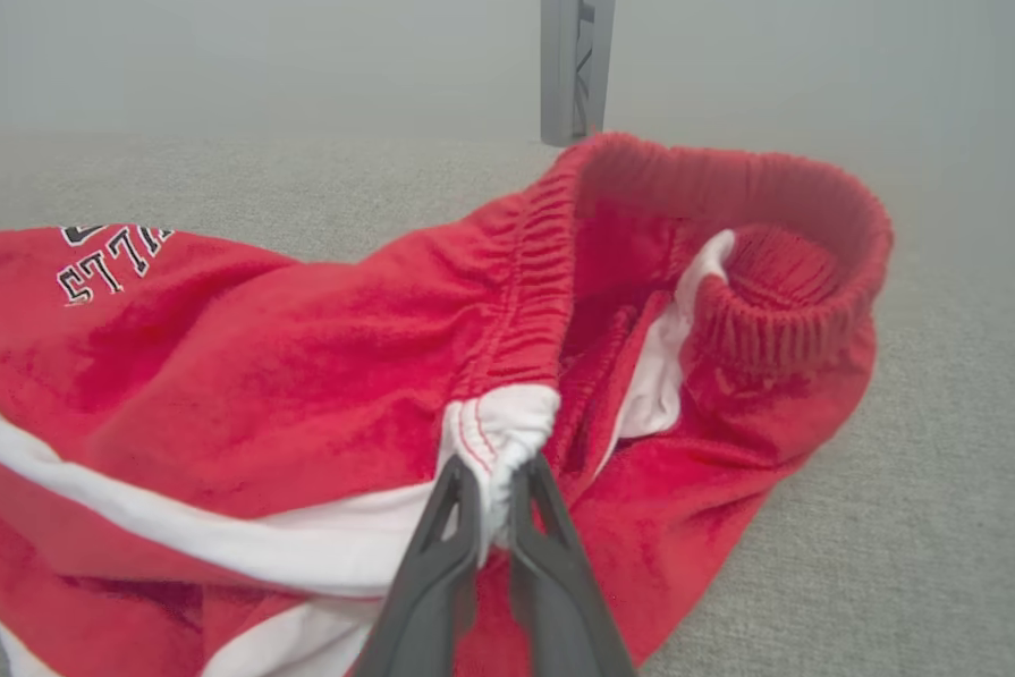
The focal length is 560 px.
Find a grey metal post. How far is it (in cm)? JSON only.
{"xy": [578, 54], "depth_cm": 54.6}
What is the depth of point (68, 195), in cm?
30.5
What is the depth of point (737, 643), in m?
0.13
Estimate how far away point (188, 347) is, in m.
0.15
